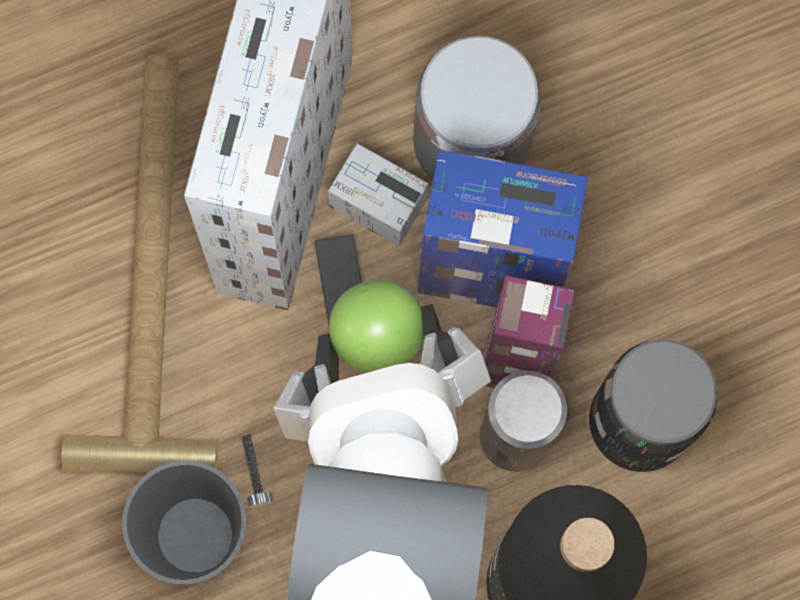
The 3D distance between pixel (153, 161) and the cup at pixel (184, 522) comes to twenty-seven centimetres.
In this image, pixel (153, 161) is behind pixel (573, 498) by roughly twenty-seven centimetres.
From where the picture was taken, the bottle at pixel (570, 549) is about one hundred twenty-eight centimetres away.
